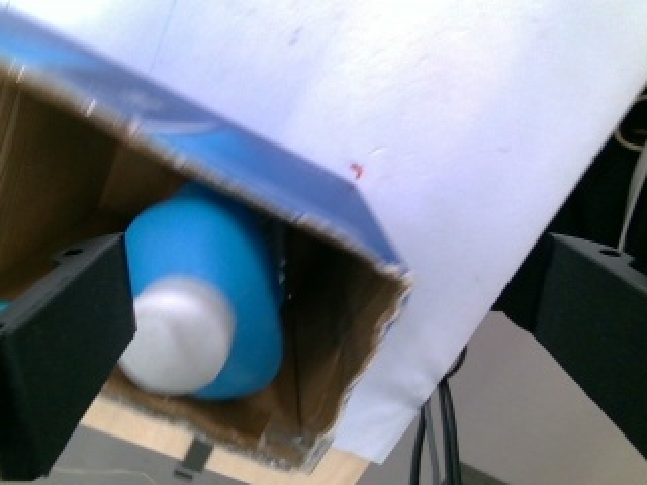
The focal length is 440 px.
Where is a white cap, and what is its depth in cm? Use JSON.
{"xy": [174, 356], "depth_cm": 12.5}
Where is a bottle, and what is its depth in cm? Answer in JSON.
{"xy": [203, 352], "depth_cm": 12.5}
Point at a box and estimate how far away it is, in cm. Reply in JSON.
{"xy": [89, 140], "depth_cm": 23.6}
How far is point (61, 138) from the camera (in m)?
0.20
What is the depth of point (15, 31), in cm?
19.3
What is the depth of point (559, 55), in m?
0.28
